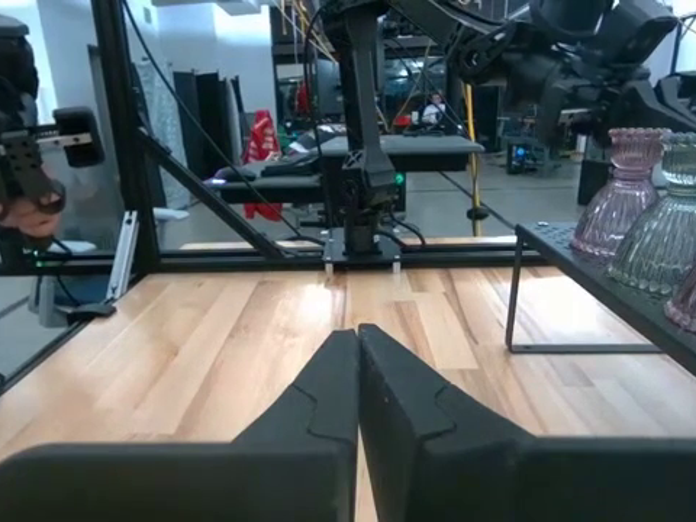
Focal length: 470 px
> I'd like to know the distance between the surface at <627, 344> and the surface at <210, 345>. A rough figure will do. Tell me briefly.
452 mm
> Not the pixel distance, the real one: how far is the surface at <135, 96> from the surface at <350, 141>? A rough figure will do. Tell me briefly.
About 334 mm, straight-line.
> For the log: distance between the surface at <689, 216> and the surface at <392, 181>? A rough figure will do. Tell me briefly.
Looks like 465 mm.
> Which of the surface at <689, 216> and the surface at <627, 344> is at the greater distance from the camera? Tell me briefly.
the surface at <627, 344>
